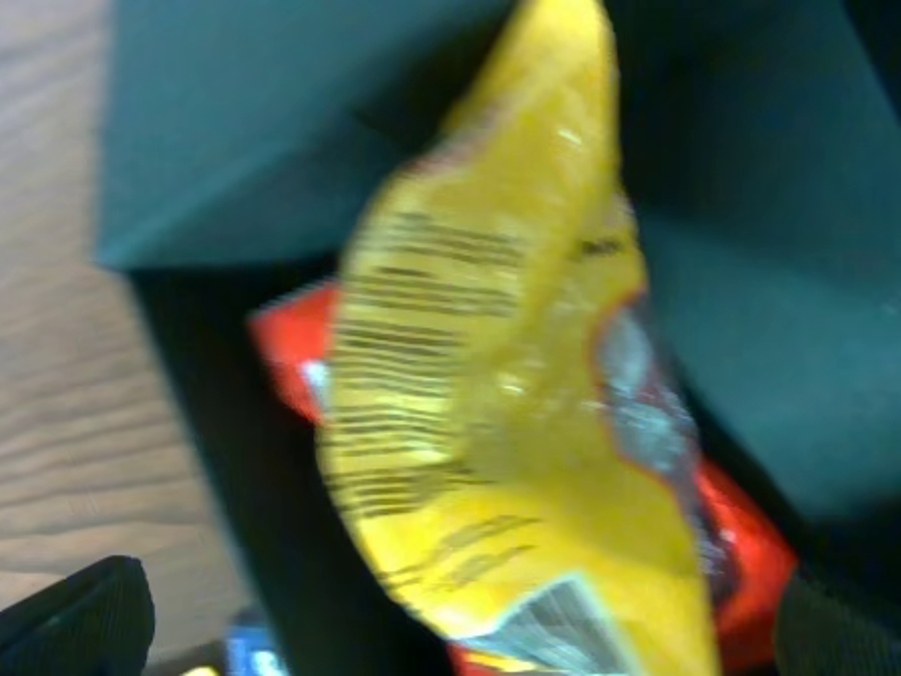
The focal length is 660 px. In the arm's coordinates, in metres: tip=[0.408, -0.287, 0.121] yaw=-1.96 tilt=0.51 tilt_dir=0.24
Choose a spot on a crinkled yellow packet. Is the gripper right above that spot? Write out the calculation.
Crinkled yellow packet: at (493, 403)
Going straight down, the gripper lands at: (476, 564)
Gap right in the image ≈ -0.003 m
Gap up in the image ≈ 0.025 m
Image right, in the arm's axes = (cos(yaw), sin(yaw)) = (cos(-1.96), sin(-1.96)) = (-0.379, -0.925)
Image up, in the arm's axes = (-sin(yaw), cos(yaw)) = (0.925, -0.379)
Move = gap right · image right + gap up · image up = -0.003 · (-0.379, -0.925) + 0.025 · (0.925, -0.379) = (0.024, -0.007) m
New position = tip + move = (0.408, -0.287) + (0.024, -0.007) = (0.432, -0.294) m
Distance to move = √(0.024² + (-0.007)²) = 0.025 m
Lined up (within 0.02 m)? 0.025 ≥ 0.02, so no
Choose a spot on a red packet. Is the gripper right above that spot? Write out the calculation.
Red packet: at (745, 554)
Going straight down, the gripper lands at: (476, 564)
Gap right in the image ≈ 0.049 m
Gap up in the image ≈ -0.018 m
Image right, in the arm's axes = (cos(yaw), sin(yaw)) = (cos(-1.96), sin(-1.96)) = (-0.379, -0.925)
Image up, in the arm's axes = (-sin(yaw), cos(yaw)) = (0.925, -0.379)
Move = gap right · image right + gap up · image up = 0.049 · (-0.379, -0.925) + (-0.018) · (0.925, -0.379) = (-0.035, -0.039) m
New position = tip + move = (0.408, -0.287) + (-0.035, -0.039) = (0.373, -0.326) m
Distance to move = √((-0.035)² + (-0.039)²) = 0.052 m
Lined up (within 0.02 m)? 0.052 ≥ 0.02, so no
